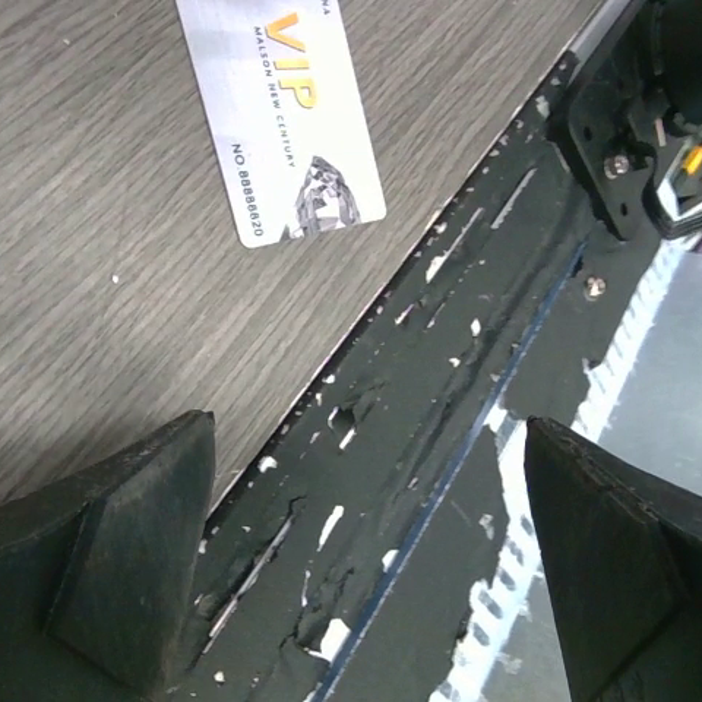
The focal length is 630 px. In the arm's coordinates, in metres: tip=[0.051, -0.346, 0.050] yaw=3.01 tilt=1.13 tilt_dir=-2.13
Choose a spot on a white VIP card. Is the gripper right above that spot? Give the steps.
White VIP card: at (268, 44)
Where the gripper would land: (283, 428)
Error right in the picture ≈ -0.011 m
Error up in the picture ≈ 0.105 m
Picture right, in the arm's axes = (cos(yaw), sin(yaw)) = (cos(3.01), sin(3.01)) = (-0.991, 0.131)
Picture up, in the arm's axes = (-sin(yaw), cos(yaw)) = (-0.131, -0.991)
Move = error right × picture right + error up × picture up = -0.011 × (-0.991, 0.131) + 0.105 × (-0.131, -0.991) = (-0.003, -0.105) m
New position = tip + move = (0.051, -0.346) + (-0.003, -0.105) = (0.048, -0.451) m
Length of the move = √((-0.003)² + (-0.105)²) = 0.105 m
Lined up (within 0.02 m)? 0.105 ≥ 0.02, so no
